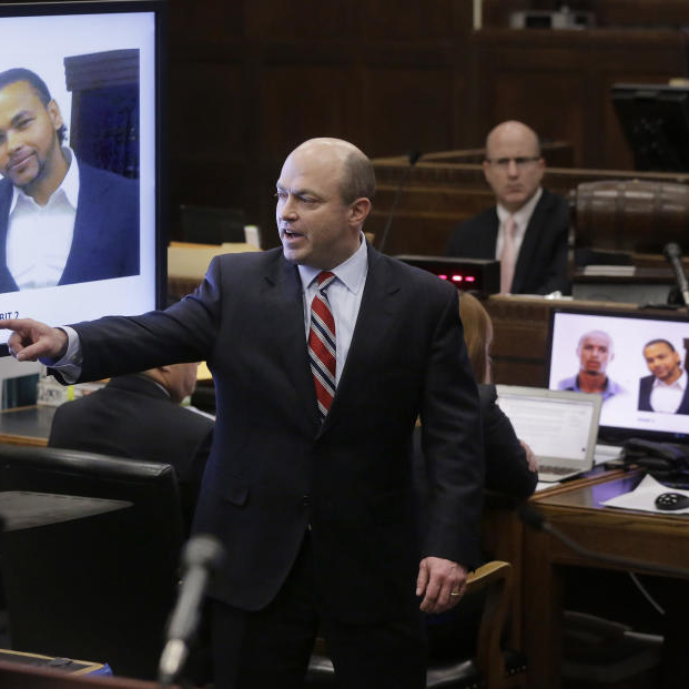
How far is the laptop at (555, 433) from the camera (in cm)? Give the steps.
Opposite edges: (497, 401), (602, 401)
Physical size parallel to the image plane ≈ 26.1 cm
Apparent size = 602 − 497 = 105 px
Focal length ≈ 3030 px
Distance from the camera = focal length × physical size ÷ apparent size = 3030 × 26.1 ÷ 105 = 753.2 cm
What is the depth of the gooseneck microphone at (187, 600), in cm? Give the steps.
Opposite edges: (209, 535), (159, 683)
Physical size parallel to the image plane ≈ 11.7 cm
Apparent size = √((209 − 159)² + (683 − 535)²) = 156 px
Distance from the camera = focal length × physical size ÷ apparent size = 3030 × 11.7 ÷ 156 = 227.2 cm
